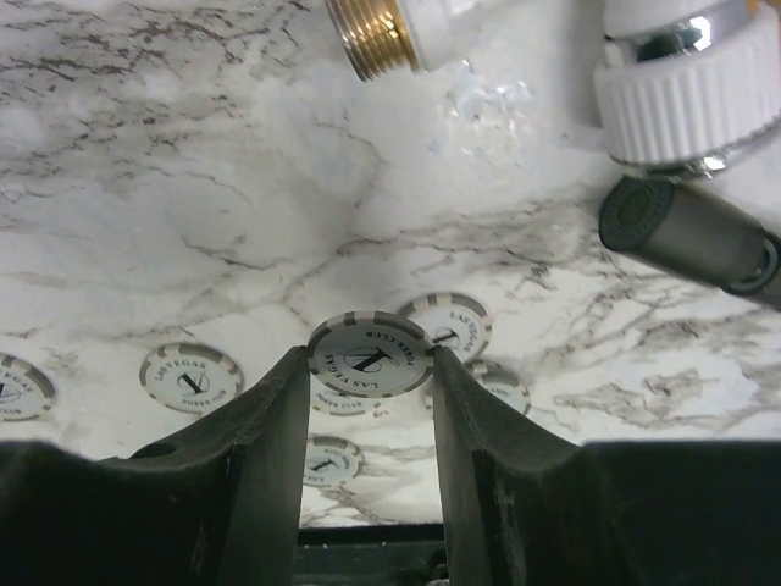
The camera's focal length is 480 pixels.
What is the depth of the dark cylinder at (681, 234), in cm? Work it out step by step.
Actual size: about 2.4 cm
Endpoints: (667, 271), (698, 192)
Size in pixels = sqrt((698 - 667)^2 + (271 - 192)^2) = 85 px
Depth = focal length * actual size / size in pixels = 480 * 2.4 / 85 = 13.6 cm
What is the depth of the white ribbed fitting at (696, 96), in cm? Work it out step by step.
Actual size: about 2.8 cm
Endpoints: (686, 51), (713, 172)
Size in pixels = sqrt((713 - 686)^2 + (172 - 51)^2) = 124 px
Depth = focal length * actual size / size in pixels = 480 * 2.8 / 124 = 10.8 cm
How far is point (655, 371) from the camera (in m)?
0.212
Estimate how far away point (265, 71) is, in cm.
12.5
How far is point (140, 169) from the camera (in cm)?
13.9
